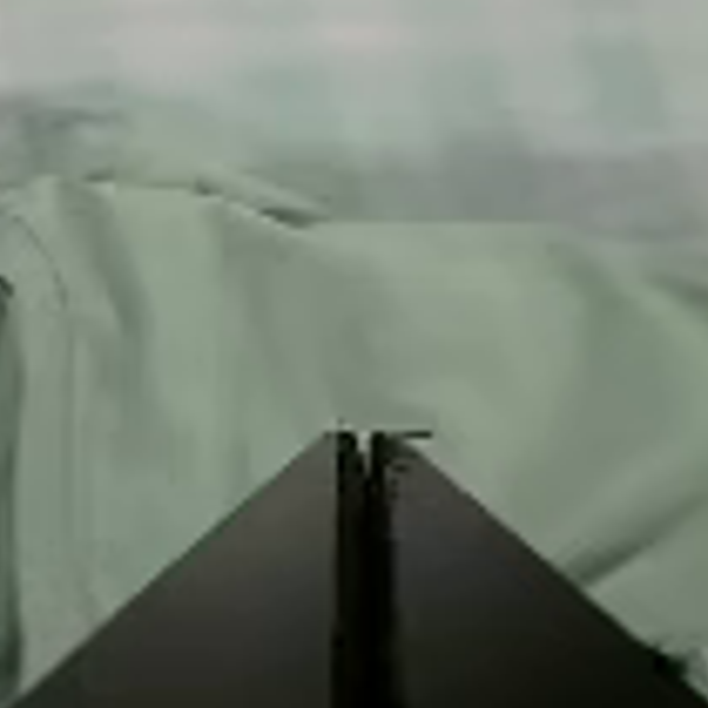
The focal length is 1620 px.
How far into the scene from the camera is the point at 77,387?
503 mm

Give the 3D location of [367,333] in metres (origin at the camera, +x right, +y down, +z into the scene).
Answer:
(0.005, -0.007, 0.558)

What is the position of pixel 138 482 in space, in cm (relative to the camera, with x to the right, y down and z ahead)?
(-6.6, 3.9, 50.6)

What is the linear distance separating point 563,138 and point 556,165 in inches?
0.50

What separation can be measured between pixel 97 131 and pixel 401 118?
11.9cm

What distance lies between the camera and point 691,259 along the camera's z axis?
2.102 ft

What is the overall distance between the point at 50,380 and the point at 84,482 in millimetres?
33

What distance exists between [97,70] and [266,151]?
0.064 meters

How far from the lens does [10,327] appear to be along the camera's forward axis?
49.6 cm

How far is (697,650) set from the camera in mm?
597

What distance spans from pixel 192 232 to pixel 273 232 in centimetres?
3.0

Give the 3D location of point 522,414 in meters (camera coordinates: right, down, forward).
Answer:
(0.060, 0.022, 0.583)

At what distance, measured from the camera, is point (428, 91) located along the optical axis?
597 mm

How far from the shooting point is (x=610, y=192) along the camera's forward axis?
0.629 metres

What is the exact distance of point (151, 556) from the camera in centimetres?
50.2

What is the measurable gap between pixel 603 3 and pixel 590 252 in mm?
111

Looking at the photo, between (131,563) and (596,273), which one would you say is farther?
(596,273)

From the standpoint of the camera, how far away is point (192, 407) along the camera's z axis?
52.0cm

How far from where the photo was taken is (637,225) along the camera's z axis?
24.85 inches
